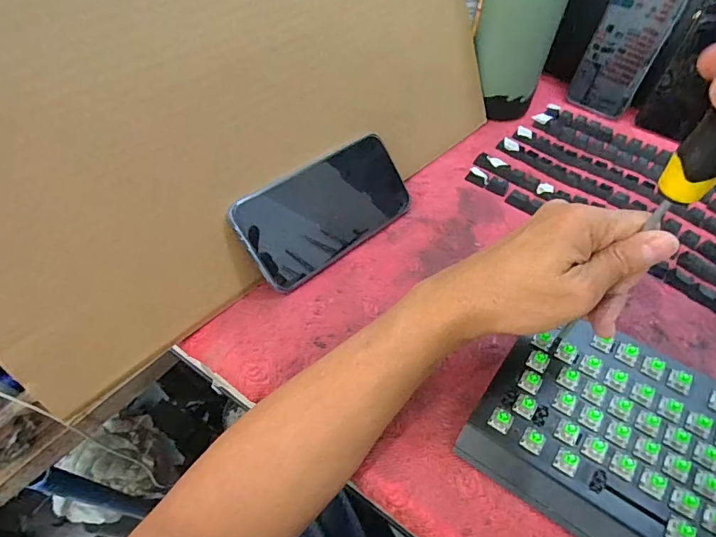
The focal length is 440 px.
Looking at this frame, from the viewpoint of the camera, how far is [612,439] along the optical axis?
283 mm

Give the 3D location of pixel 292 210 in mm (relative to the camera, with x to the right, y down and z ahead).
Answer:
(-54, -47, 383)

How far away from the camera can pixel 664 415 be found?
0.29 metres

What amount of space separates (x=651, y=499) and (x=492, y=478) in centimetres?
9.7

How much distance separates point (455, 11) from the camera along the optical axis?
1.620 ft

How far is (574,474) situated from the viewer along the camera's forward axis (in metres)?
0.27

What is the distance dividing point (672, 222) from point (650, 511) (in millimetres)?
303

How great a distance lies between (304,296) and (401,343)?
0.420ft

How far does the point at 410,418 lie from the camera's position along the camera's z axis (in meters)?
0.31

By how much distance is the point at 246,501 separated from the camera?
25.0 centimetres

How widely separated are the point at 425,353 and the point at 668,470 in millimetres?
180

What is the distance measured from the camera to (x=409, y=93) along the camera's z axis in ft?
1.54

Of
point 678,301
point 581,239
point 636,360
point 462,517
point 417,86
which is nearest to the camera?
point 581,239

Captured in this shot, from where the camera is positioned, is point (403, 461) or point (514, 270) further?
point (403, 461)

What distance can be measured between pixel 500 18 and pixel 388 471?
479mm

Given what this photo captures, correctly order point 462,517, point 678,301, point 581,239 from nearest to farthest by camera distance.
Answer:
1. point 581,239
2. point 462,517
3. point 678,301

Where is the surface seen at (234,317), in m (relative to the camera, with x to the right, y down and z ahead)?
(-0.097, 0.040, 0.355)

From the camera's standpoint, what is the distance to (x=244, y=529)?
0.25m

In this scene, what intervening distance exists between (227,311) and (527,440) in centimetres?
24.4

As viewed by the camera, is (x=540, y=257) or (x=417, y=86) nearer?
(x=540, y=257)

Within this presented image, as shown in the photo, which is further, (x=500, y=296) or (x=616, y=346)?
(x=616, y=346)

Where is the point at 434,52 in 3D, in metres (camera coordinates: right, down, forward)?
(0.082, -0.224, 0.482)

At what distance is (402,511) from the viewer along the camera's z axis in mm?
279
